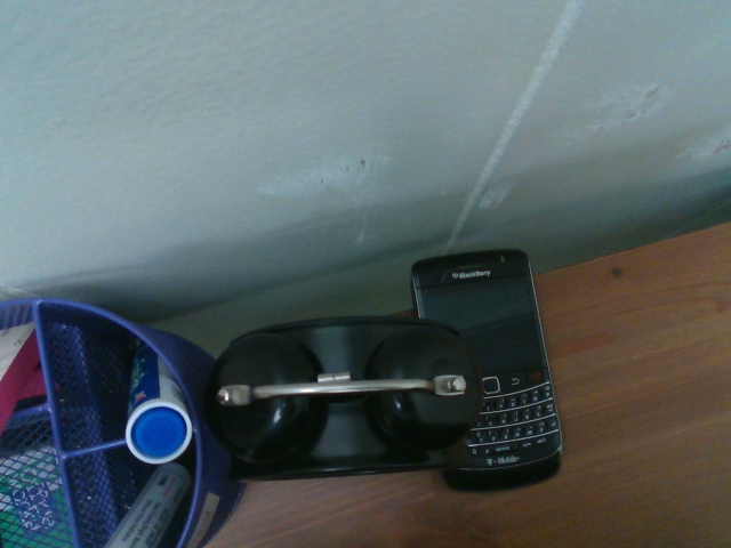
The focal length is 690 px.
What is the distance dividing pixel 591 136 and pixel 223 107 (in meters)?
0.16

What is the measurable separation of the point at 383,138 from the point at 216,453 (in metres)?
0.12

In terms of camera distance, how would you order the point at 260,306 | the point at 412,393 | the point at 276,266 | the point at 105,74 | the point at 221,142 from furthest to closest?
the point at 260,306 > the point at 276,266 > the point at 412,393 > the point at 221,142 > the point at 105,74

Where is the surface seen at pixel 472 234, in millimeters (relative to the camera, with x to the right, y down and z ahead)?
(55, -17, 363)

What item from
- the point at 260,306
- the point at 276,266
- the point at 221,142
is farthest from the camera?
the point at 260,306

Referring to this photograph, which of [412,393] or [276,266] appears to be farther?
[276,266]

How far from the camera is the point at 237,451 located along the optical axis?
22.8cm

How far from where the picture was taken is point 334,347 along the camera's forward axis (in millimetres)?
243

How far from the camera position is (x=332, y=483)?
1.058 feet

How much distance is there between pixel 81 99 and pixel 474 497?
9.97 inches

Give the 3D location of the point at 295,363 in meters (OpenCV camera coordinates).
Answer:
(-0.024, 0.032, 0.228)

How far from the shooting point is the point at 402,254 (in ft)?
1.18

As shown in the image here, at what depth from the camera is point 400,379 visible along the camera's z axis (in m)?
0.22

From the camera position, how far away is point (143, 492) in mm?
256

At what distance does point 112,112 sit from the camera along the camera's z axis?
0.495 ft

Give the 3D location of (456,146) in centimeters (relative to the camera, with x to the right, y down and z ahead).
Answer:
(3.0, -4.1, 23.2)

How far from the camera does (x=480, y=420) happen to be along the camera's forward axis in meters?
0.32

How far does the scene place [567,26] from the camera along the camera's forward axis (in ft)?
0.57

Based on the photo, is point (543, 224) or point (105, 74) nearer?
point (105, 74)

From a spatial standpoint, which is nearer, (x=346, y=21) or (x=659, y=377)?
(x=346, y=21)

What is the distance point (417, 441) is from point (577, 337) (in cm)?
14.2

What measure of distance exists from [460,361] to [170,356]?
3.87 inches

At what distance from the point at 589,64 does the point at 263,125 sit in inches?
3.79
